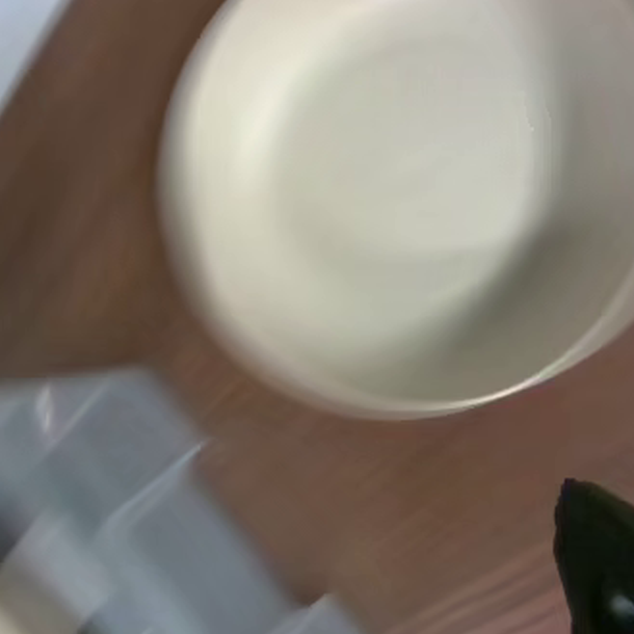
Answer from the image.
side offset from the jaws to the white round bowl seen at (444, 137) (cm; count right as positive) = +10
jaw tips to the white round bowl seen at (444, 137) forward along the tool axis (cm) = 22
